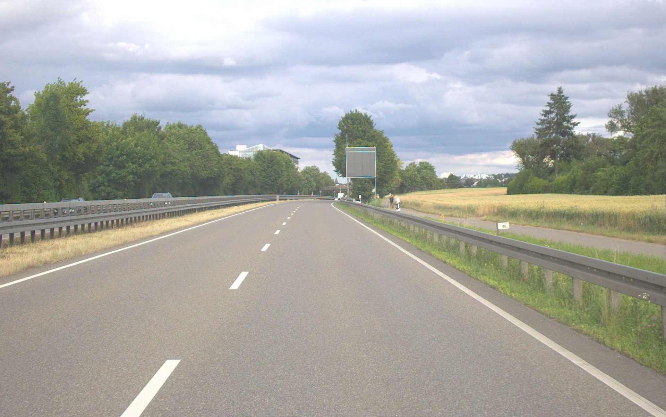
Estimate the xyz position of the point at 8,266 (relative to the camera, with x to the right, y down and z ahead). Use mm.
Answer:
(-6286, 1207, 23149)

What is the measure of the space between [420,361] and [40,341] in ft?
12.9

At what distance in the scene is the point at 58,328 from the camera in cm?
1324

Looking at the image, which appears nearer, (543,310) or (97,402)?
(97,402)

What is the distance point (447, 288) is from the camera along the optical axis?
728 inches

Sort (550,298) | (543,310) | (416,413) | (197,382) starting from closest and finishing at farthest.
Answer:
(416,413), (197,382), (543,310), (550,298)

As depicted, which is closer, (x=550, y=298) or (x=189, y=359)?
(x=189, y=359)

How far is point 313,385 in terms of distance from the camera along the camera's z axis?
935cm

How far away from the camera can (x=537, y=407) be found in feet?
27.6

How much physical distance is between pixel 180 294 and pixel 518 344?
23.3ft

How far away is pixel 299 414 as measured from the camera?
8.13 meters

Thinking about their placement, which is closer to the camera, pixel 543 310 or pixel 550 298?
pixel 543 310

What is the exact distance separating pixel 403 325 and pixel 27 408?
6034 mm

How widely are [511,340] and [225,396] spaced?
4228 millimetres

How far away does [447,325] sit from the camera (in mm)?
13538

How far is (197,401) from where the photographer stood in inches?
339

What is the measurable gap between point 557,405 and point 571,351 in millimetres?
2956

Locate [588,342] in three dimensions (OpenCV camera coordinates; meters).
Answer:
(2.57, 1.37, 11.88)

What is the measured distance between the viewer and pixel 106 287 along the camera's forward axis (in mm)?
18657

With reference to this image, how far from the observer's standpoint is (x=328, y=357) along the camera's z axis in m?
10.9

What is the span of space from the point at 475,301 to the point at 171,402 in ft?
27.7

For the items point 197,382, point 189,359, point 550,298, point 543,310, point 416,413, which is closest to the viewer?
point 416,413

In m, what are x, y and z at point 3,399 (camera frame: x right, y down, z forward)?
(-2.39, 1.41, 8.68)
